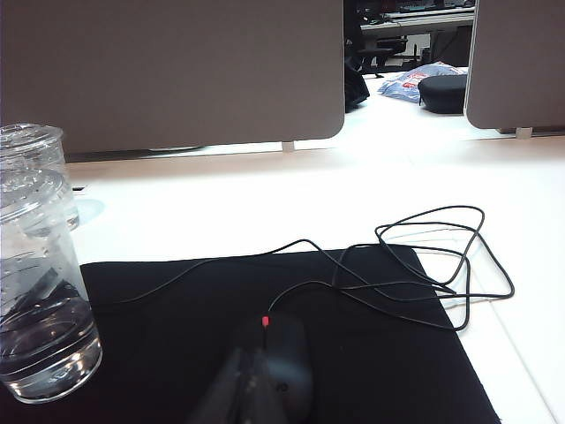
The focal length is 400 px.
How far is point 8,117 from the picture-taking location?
72.6cm

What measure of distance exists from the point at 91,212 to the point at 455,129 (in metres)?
0.649

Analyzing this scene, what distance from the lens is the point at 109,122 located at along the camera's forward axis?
72.0cm

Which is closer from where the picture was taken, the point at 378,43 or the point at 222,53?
the point at 222,53

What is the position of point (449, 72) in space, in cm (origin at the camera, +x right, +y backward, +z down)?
(44.1, -109.7, -37.4)

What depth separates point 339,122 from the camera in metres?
0.698

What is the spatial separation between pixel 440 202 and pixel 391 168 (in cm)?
13.2

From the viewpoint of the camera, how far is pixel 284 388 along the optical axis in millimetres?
246

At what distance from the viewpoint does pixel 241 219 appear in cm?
51.0

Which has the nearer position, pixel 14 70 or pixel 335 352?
pixel 335 352

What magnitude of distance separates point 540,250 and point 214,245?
0.339 meters

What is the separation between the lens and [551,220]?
1.471ft

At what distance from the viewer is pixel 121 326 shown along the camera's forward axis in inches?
13.50

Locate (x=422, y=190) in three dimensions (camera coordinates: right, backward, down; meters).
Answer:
(0.182, -0.543, -0.027)

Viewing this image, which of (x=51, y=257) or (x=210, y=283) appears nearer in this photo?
(x=51, y=257)

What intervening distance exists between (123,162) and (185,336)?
519 millimetres

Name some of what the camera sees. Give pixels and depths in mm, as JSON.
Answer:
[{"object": "black mouse", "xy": [290, 366], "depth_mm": 259}, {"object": "coffee cup", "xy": [44, 328], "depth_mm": 264}]

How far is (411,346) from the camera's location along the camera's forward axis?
0.299 meters
